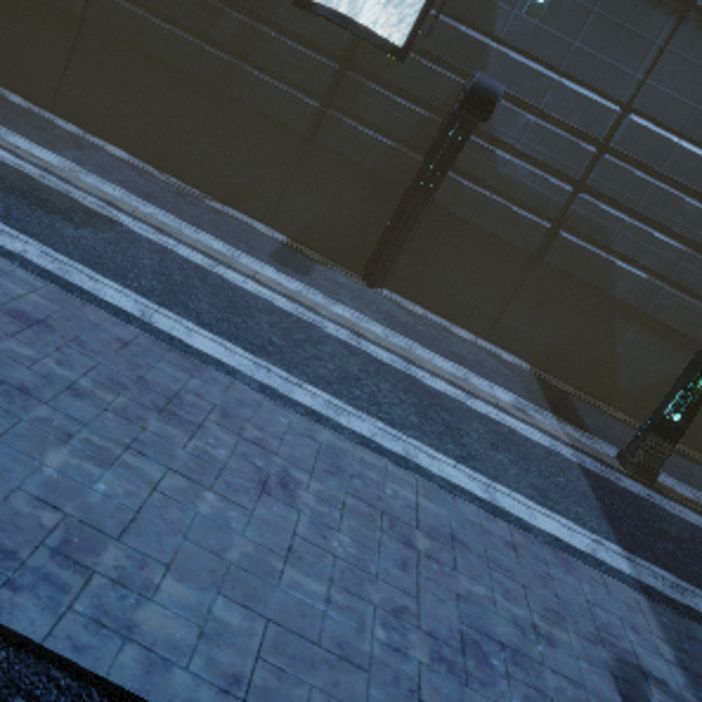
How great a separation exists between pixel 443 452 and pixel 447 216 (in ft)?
29.3

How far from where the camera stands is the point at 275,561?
6.20m

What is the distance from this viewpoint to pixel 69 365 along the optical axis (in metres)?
7.38

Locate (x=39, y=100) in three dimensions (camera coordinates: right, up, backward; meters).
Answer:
(-7.66, 6.13, -17.92)

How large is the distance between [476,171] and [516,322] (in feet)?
12.3

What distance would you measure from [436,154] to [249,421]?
10156 millimetres

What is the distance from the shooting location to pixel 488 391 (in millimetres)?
14615

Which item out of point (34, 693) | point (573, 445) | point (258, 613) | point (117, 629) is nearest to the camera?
point (34, 693)

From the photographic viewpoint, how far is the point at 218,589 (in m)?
5.53

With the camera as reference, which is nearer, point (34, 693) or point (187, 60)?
point (34, 693)

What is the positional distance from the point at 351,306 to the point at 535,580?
26.1 feet

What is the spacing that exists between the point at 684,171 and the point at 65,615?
1647 cm

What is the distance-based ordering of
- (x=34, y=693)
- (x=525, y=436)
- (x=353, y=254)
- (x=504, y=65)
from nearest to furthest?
1. (x=34, y=693)
2. (x=525, y=436)
3. (x=504, y=65)
4. (x=353, y=254)

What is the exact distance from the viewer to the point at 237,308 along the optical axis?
38.0 feet

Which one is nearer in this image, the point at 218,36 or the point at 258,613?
the point at 258,613

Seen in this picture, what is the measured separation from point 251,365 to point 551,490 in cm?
479

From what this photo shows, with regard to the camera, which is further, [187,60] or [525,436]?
[187,60]

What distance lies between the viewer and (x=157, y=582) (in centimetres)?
526

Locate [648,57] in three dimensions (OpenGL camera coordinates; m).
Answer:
(6.33, 6.32, -16.80)

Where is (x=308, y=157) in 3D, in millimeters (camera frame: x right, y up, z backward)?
(-1067, 4592, -17852)

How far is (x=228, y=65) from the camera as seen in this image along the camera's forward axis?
17.2 meters

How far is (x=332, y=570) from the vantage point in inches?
256

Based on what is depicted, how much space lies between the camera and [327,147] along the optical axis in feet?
57.7
